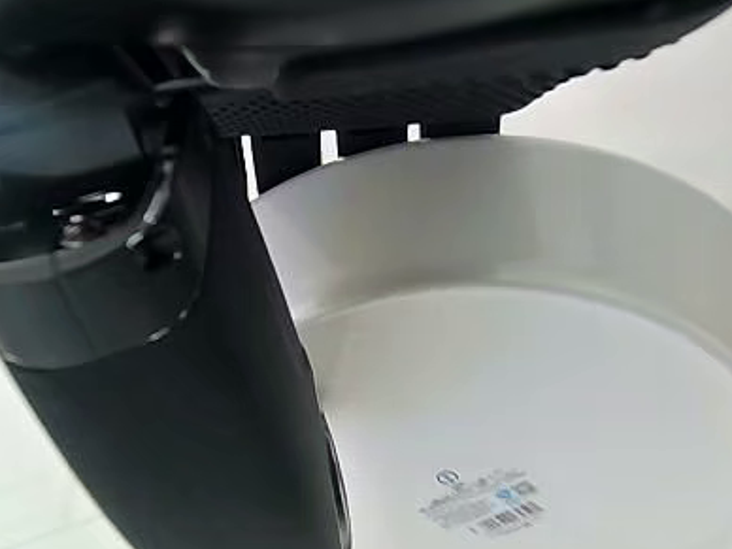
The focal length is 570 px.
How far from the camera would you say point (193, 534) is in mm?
70

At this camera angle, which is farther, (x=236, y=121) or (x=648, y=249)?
(x=648, y=249)

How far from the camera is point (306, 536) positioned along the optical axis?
0.081 m

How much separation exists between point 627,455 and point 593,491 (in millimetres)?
13

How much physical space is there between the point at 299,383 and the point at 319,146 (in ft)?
0.213

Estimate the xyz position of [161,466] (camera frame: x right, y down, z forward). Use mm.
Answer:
(-24, 22, 63)

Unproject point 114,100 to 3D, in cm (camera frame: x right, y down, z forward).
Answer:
(-2.2, -1.5, 4.8)

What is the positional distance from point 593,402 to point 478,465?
0.028 meters

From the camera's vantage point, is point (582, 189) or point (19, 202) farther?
point (582, 189)

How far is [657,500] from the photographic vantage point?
138mm

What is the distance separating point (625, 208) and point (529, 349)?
0.034m

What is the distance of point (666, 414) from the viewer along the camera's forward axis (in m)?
0.123

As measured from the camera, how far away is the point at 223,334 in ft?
0.195

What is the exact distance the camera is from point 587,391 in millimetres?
119

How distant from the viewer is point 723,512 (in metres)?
0.142

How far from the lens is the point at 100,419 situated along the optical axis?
0.058 metres

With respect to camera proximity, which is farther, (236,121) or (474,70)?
(236,121)

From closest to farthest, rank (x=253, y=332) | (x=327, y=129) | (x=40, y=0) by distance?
1. (x=40, y=0)
2. (x=253, y=332)
3. (x=327, y=129)

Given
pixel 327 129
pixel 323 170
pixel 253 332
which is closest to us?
pixel 253 332

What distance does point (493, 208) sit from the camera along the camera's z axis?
0.369ft

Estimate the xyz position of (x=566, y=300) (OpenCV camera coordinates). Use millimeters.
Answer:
(36, 5, 108)

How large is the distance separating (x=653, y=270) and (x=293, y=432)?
0.078 m

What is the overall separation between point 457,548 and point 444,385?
5.7cm
